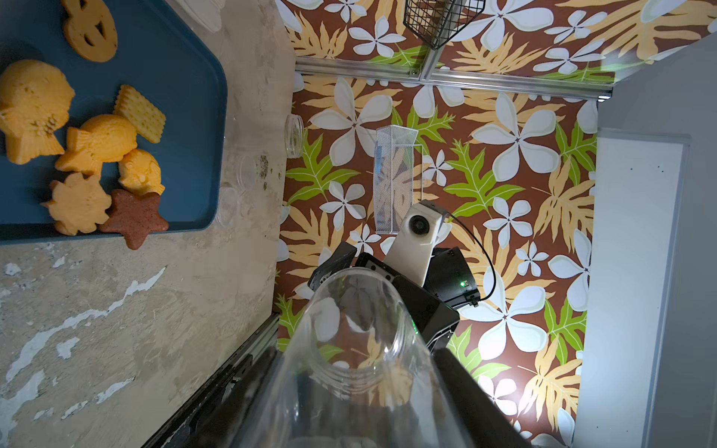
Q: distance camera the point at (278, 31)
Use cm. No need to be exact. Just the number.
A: 58
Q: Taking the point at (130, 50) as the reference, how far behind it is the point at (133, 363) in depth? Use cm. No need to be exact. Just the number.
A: 4
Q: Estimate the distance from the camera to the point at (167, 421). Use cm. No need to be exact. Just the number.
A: 34
